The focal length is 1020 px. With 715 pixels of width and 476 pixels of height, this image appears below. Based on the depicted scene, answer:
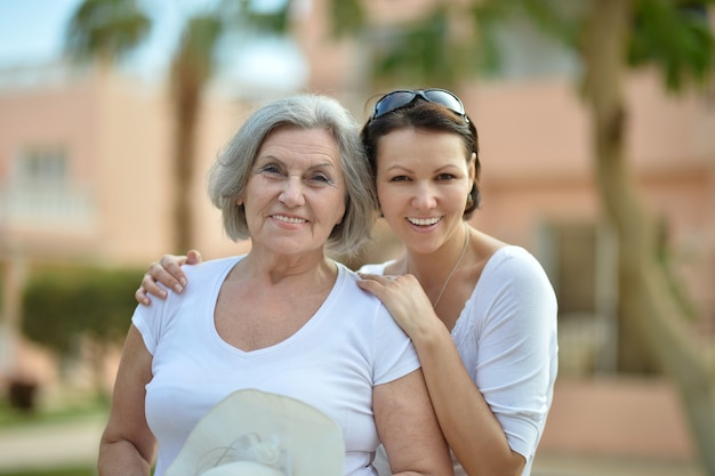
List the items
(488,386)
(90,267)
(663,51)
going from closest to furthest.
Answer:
1. (488,386)
2. (663,51)
3. (90,267)

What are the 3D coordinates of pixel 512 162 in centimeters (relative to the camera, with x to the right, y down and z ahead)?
(239, -117, 1582)

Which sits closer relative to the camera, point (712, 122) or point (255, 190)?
point (255, 190)

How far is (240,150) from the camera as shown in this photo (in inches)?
106

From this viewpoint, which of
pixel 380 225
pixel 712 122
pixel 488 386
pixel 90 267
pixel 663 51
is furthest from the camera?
pixel 90 267

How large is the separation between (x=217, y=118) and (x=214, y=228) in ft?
8.84

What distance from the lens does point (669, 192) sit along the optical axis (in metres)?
15.0

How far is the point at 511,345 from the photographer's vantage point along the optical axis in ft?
8.63

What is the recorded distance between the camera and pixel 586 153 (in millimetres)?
15141

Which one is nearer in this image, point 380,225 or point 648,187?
point 380,225

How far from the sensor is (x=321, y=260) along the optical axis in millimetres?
2795

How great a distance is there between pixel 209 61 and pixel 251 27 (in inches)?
35.3

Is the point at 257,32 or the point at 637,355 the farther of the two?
the point at 637,355

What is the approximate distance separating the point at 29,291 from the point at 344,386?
14896mm

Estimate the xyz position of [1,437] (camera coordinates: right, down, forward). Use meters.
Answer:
(-5.12, 2.88, 14.72)

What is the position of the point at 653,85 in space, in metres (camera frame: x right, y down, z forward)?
(4.34, -2.24, 14.98)

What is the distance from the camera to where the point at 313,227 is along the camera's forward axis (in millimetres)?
2662

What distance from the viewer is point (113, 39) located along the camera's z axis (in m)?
13.2

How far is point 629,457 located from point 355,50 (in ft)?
27.8

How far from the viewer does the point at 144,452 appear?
282 cm

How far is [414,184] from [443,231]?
0.16 metres

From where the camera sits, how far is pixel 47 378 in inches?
862

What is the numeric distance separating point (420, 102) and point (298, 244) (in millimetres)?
521
